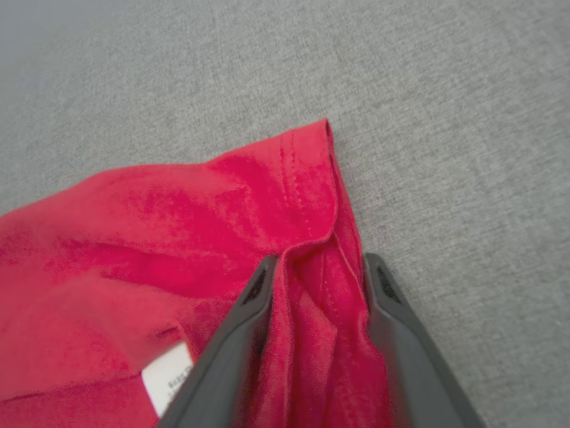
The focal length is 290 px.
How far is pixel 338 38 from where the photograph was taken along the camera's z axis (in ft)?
0.404

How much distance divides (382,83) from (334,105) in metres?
0.019

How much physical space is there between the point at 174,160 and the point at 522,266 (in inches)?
5.22

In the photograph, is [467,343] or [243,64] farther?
[243,64]

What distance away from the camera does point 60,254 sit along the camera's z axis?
13.4 cm

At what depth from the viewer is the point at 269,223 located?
0.346 feet

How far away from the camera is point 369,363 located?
0.266ft

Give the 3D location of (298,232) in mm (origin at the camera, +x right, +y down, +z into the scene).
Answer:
(5, 6, 101)

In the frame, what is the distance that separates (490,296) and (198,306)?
0.296 feet

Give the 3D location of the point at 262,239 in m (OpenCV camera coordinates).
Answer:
(-0.008, 0.009, 0.104)

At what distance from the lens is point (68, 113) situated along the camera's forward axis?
7.16 inches

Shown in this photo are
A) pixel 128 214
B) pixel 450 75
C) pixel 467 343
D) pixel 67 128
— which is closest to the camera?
pixel 467 343

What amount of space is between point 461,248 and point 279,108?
3.35 inches

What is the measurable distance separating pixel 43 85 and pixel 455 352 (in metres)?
0.285

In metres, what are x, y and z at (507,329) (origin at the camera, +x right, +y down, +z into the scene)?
(0.060, 0.031, 0.071)

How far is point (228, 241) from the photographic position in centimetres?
10.9

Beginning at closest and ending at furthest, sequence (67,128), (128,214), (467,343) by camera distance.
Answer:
1. (467,343)
2. (128,214)
3. (67,128)

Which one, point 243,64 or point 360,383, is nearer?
point 360,383

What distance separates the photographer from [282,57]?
5.15 inches

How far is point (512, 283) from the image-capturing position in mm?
73

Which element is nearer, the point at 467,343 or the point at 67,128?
the point at 467,343

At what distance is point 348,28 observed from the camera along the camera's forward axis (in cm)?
12.3

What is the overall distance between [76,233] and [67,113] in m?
0.094
